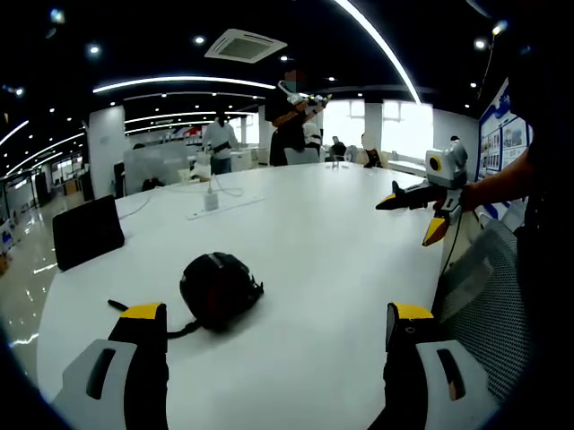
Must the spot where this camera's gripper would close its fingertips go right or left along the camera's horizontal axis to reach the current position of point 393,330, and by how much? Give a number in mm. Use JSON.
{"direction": "right", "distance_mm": 54}

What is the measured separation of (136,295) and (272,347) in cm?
24.1

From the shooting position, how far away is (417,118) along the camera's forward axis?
11.676 feet

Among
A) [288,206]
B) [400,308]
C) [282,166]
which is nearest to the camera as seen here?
[400,308]

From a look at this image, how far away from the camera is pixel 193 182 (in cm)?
101.4

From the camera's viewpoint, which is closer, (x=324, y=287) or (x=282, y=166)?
(x=324, y=287)

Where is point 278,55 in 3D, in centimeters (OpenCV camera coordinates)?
(-7.8, -339.3, 285.8)

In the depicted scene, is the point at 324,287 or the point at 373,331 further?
the point at 324,287

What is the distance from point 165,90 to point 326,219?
5088 mm

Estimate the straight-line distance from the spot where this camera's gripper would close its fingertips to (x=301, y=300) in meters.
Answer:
0.156

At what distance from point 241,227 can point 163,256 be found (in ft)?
0.686

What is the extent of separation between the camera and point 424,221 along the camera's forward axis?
1.671 feet

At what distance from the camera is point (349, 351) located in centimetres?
17.3

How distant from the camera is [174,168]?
1076 millimetres

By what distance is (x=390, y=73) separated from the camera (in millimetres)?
2951

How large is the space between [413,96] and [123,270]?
19.348 ft

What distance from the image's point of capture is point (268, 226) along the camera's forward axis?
0.486 metres

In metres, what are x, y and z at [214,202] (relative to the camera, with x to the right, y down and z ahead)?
(-0.215, -0.051, 0.578)

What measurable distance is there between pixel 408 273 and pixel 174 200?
0.825 meters

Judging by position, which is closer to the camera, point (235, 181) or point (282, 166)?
point (235, 181)

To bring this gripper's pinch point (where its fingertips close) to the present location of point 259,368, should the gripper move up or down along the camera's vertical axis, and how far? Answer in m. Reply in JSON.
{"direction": "down", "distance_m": 0.107}

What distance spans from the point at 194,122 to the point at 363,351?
696.2cm

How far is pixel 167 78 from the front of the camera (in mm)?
2536

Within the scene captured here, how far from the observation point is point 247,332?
0.669 ft

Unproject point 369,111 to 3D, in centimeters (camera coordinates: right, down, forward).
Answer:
(260.7, -316.5, 454.9)

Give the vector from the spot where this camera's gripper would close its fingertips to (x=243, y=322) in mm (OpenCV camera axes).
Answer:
(-55, 79, 104)

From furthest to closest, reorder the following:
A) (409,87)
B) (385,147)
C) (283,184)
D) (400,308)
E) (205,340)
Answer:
(385,147)
(409,87)
(283,184)
(205,340)
(400,308)
